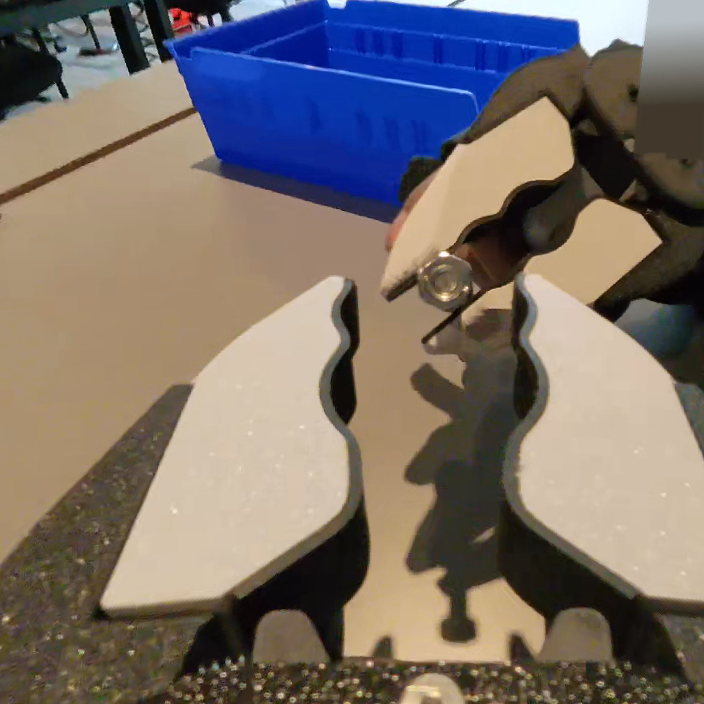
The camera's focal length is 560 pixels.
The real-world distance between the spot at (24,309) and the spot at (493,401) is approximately 0.305 m.
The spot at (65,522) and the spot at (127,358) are 0.286 m apart.
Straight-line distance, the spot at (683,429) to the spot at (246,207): 0.435 m.
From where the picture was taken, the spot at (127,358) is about 0.349 m away.
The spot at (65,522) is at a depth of 0.078 m.
